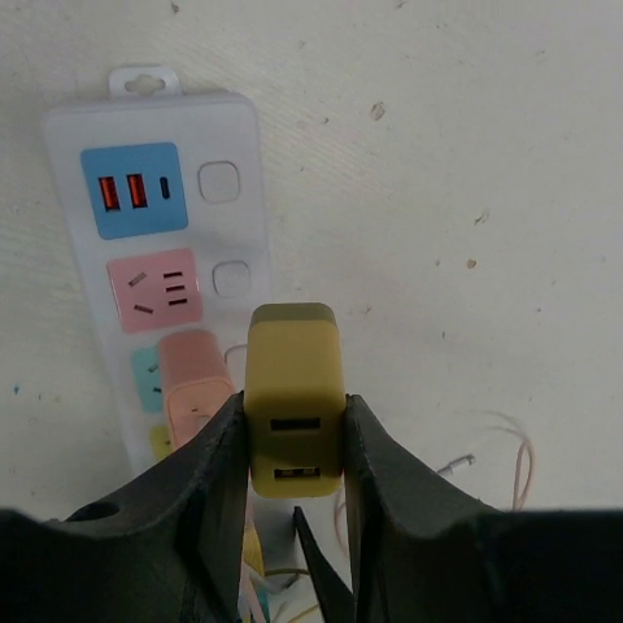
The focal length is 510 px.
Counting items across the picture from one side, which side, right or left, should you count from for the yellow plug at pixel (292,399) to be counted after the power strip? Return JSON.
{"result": "left"}
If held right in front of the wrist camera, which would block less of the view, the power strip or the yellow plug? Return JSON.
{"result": "the yellow plug"}
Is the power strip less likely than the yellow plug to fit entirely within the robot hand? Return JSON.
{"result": "yes"}
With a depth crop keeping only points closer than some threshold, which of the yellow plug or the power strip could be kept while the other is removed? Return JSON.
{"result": "the yellow plug"}
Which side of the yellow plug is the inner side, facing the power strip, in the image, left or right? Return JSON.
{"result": "left"}
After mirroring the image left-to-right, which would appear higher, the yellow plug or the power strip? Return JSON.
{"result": "the power strip"}
